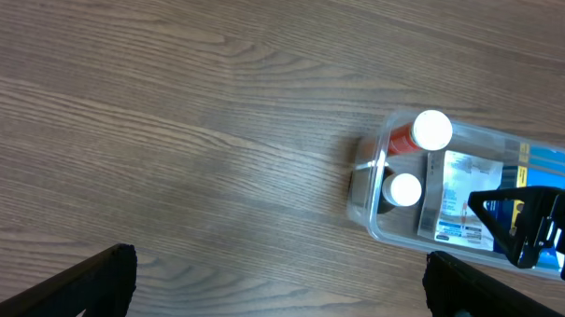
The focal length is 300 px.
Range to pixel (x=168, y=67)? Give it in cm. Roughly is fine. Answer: 37 cm
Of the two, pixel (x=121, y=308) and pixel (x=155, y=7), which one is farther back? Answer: pixel (x=155, y=7)
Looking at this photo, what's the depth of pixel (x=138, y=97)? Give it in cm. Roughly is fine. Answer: 36 cm
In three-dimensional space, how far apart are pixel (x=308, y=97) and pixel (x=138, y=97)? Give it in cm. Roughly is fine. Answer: 21 cm
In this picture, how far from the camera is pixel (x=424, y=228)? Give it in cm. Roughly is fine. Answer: 37 cm
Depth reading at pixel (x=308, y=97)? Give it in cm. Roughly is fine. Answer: 39 cm
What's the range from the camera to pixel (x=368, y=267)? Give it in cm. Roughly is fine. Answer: 38 cm
